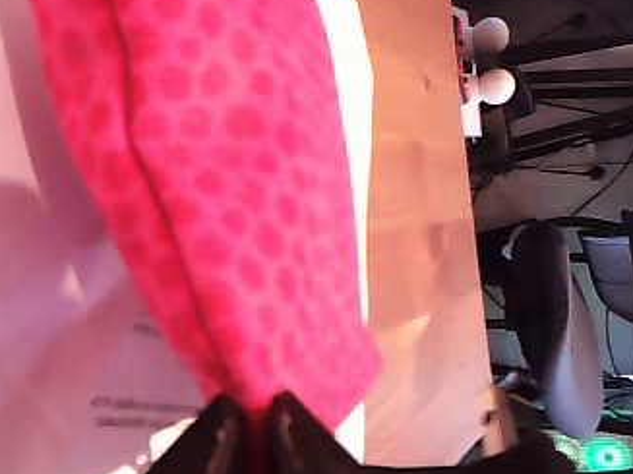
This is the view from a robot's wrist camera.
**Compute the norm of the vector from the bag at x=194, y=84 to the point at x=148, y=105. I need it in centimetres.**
0.8 cm

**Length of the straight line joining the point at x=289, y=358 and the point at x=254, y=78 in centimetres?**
4.4 cm

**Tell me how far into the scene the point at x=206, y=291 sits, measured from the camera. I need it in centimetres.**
12.7 cm

